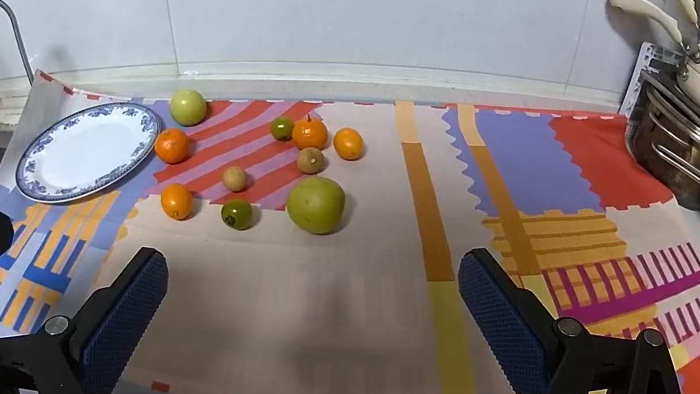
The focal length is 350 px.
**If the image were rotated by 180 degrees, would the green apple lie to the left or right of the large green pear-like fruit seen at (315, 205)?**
right

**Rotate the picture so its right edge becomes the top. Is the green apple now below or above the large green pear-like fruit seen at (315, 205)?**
below

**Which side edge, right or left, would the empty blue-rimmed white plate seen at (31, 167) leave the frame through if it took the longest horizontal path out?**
right

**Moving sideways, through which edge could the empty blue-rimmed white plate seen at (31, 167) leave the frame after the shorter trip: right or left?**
left

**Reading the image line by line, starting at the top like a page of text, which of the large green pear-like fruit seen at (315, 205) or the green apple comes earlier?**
the green apple

